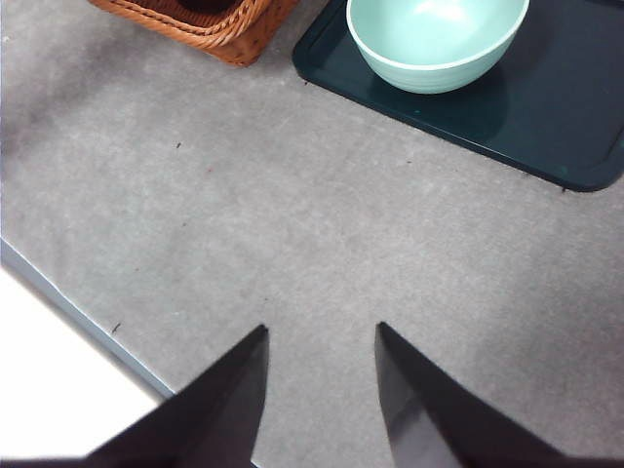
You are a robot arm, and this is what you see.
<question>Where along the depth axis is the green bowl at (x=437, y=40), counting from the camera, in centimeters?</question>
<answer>35.3cm</answer>
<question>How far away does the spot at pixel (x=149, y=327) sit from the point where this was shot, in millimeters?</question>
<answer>323mm</answer>
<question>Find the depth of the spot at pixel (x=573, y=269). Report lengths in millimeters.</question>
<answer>270mm</answer>
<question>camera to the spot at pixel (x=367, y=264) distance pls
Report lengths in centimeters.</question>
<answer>30.1cm</answer>
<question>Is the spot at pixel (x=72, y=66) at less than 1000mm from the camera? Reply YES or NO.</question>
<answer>YES</answer>
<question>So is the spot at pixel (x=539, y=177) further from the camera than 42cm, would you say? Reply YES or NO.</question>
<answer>NO</answer>
